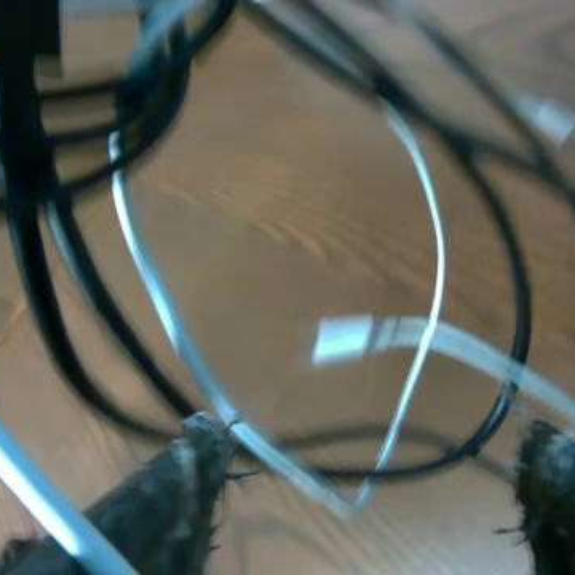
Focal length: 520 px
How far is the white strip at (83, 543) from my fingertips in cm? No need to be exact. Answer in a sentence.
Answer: The white strip at (83, 543) sits 5 centimetres from the gripper's fingertips.
